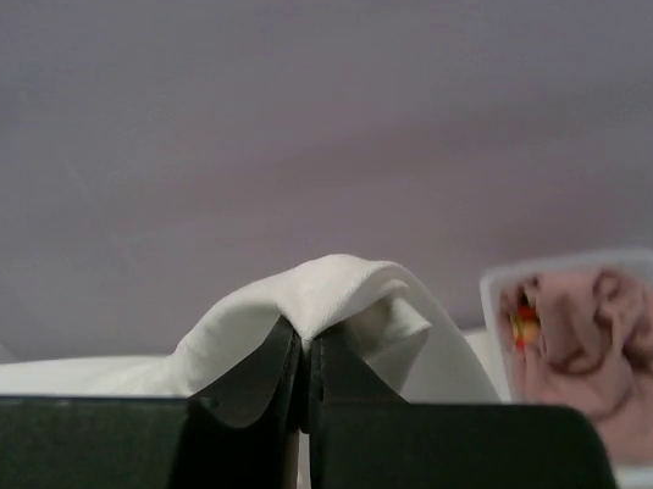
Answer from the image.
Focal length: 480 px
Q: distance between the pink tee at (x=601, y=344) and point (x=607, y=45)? 0.345 m
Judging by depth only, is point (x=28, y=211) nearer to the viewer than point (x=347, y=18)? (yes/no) no
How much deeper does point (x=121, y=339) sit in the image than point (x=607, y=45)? 0.370 m
